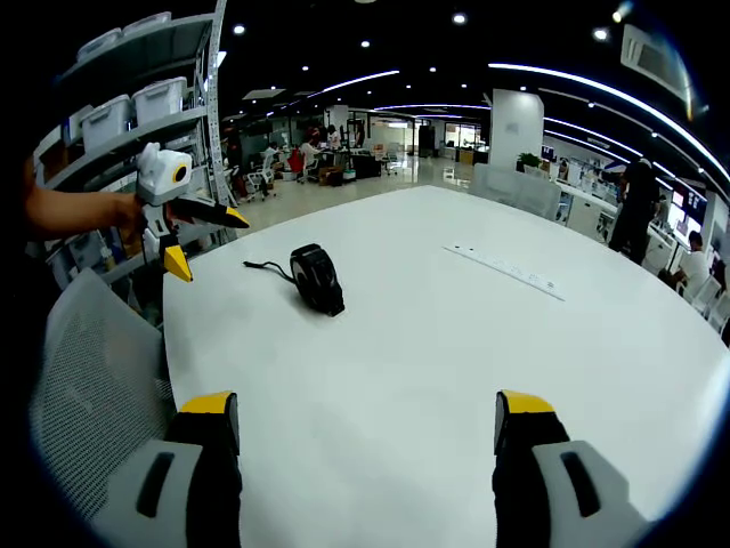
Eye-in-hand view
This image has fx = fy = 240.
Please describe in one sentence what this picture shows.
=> A white table in a large open office holds a black tape measure with a cord and a white ruler, while a person's arm holds a gripper with yellow-tipped fingers at the left and another gripper's jaws appear in the foreground.
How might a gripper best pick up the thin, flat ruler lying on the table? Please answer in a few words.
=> Pinch it by its long edges.
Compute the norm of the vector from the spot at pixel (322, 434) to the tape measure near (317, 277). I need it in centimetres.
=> 20.2 cm
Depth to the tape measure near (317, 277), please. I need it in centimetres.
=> 32.7 cm
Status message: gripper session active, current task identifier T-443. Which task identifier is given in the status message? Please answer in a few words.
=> Task identifier T-443
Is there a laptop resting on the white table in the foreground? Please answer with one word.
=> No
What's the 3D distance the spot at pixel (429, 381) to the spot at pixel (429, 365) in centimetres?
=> 2.3 cm
